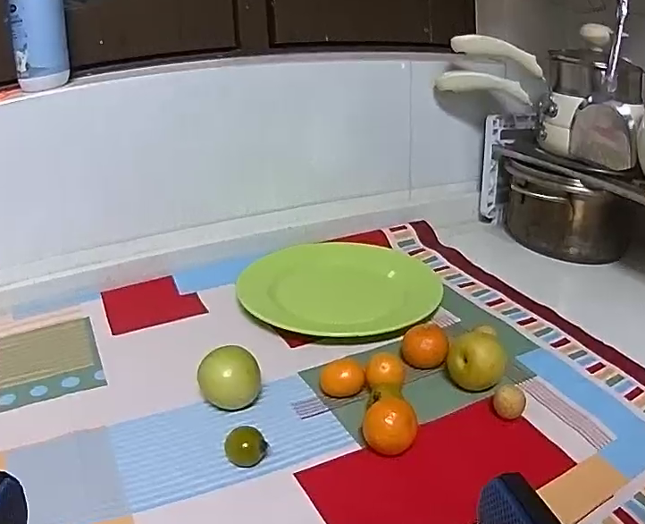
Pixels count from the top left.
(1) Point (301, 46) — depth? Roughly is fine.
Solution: About 70 cm.
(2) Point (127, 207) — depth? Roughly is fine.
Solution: About 60 cm.
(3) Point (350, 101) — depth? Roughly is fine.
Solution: About 69 cm.
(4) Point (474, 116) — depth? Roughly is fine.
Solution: About 80 cm.
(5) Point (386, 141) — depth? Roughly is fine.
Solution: About 74 cm.
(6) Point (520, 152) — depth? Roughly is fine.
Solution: About 73 cm.
